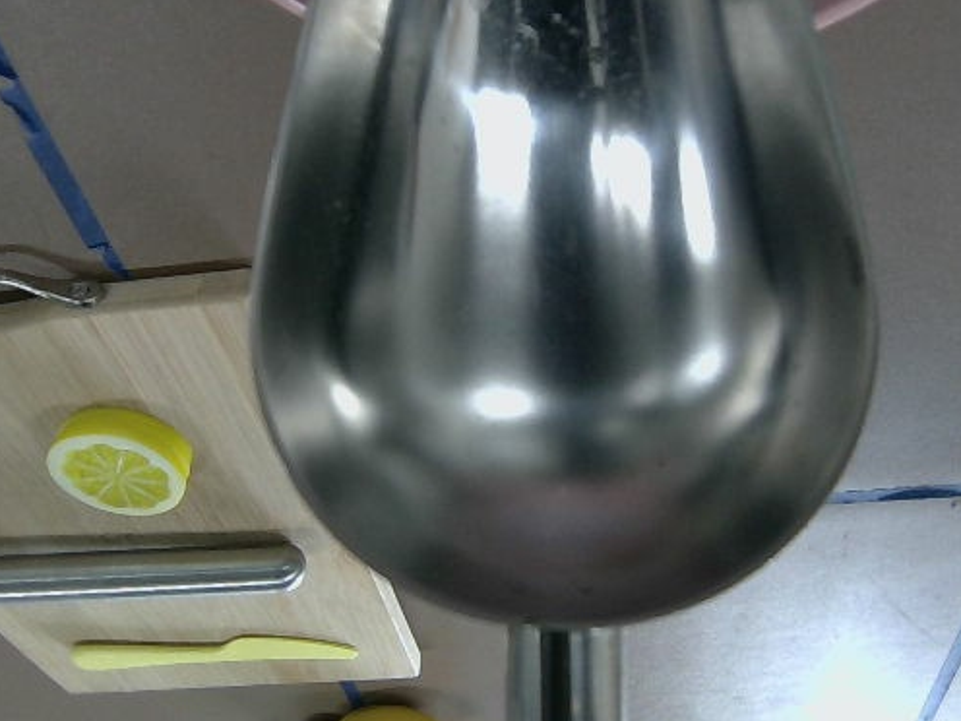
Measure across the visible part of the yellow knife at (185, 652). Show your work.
Real span ≈ 17.1 cm
Edge pixels: (72, 657), (351, 647)
Apparent span = √((351 − 72)² + (657 − 647)²) = 279 px
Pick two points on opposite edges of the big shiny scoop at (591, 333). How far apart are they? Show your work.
Real span ≈ 10.5 cm
Edge pixels: (248, 333), (876, 333)
Apparent span = 876 − 248 = 628 px
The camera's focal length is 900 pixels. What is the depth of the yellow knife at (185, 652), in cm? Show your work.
Depth = focal length × real span ÷ apparent span = 900 × 17.1 ÷ 279 = 55.2 cm
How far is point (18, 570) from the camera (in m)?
0.456
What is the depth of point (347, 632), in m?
0.527
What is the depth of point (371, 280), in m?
0.141
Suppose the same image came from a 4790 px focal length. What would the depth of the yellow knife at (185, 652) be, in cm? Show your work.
Depth = focal length × real span ÷ apparent span = 4790 × 17.1 ÷ 279 = 293.6 cm
